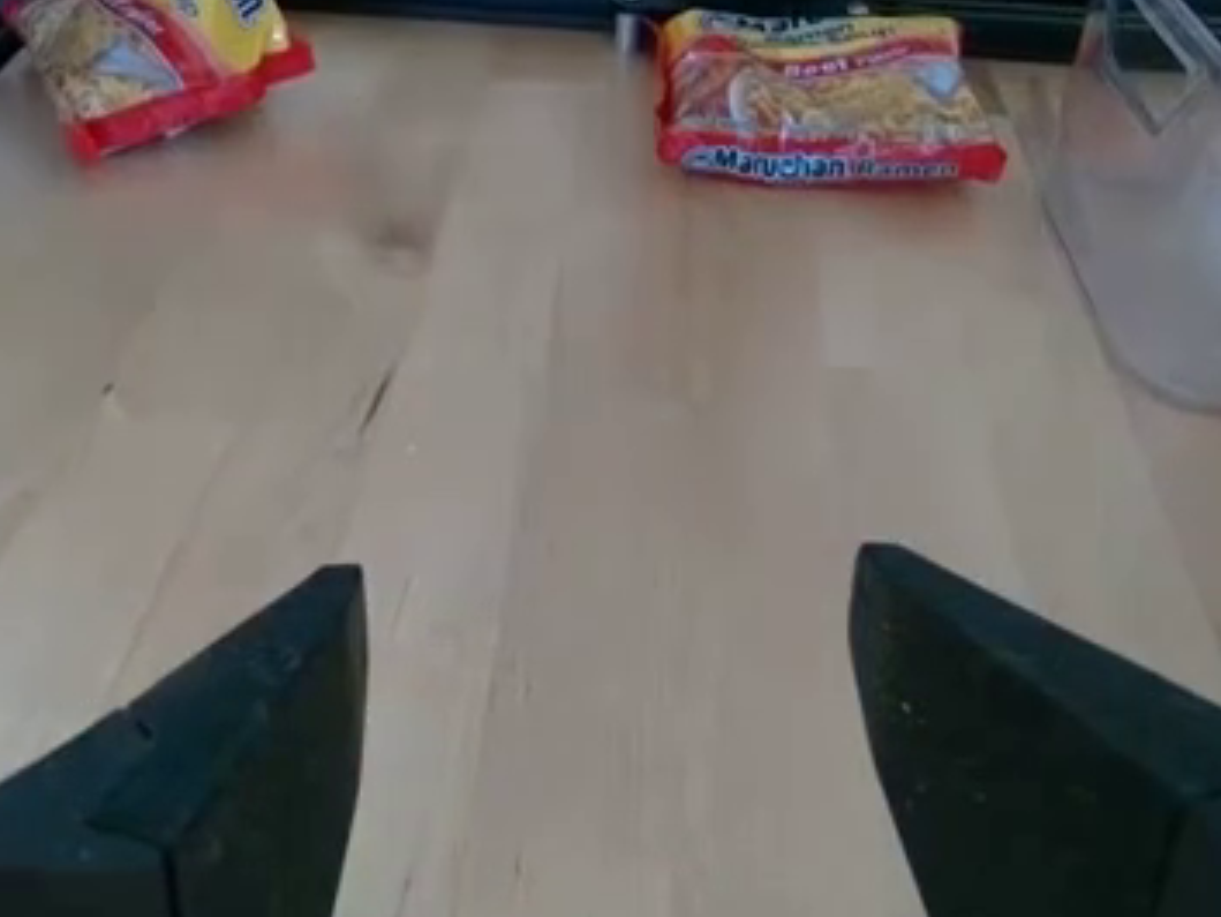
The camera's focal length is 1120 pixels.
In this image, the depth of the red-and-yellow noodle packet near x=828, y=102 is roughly 0.45 meters.
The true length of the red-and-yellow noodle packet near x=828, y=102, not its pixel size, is 0.13 meters.
